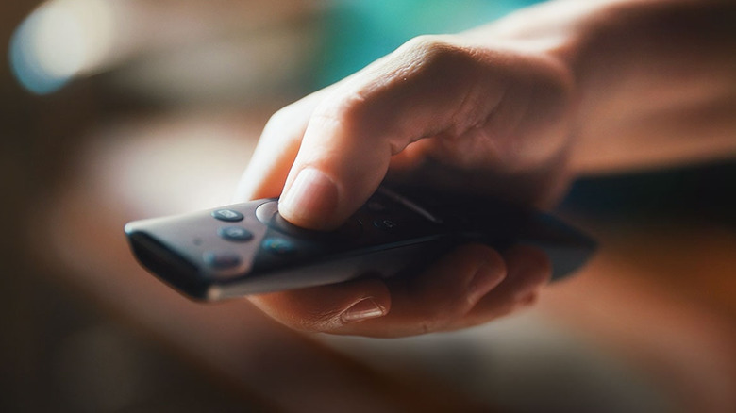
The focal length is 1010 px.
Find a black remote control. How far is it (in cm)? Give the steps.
Location: (341, 251)
Opposite edges: (137, 255), (586, 236)
Size in the image = √((586 - 137)² + (255 - 236)²) = 449 px
True size ≈ 13.5 cm
Depth = focal length × true size / size in the image = 1010 × 13.5 / 449 = 30.4 cm
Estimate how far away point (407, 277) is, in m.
0.33
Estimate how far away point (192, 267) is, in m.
0.27
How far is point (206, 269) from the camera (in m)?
0.27
